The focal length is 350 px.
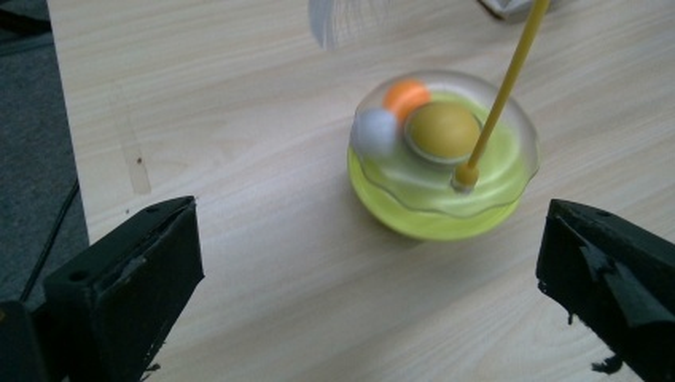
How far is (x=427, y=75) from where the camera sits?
0.18m

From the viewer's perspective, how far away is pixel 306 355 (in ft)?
0.55

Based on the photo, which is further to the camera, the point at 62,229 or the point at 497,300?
the point at 62,229

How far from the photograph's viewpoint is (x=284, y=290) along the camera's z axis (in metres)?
0.18

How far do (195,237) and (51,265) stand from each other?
0.93 metres

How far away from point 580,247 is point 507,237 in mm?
133

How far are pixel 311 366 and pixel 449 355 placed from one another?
0.07 metres

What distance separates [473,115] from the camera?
15.7cm

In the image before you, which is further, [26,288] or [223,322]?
[26,288]

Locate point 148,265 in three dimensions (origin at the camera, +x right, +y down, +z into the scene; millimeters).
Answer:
(-37, 15, 68)

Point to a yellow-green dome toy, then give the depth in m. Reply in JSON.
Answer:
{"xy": [441, 156], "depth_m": 0.148}

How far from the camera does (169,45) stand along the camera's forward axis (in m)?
0.24

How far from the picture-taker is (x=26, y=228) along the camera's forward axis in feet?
2.64

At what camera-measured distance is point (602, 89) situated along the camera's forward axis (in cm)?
24.9

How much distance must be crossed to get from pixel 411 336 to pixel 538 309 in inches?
2.81

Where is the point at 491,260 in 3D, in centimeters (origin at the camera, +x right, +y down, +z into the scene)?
(8.6, 3.9, 19.3)

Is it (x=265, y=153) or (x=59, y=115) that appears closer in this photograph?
(x=265, y=153)

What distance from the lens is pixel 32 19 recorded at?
1014 millimetres
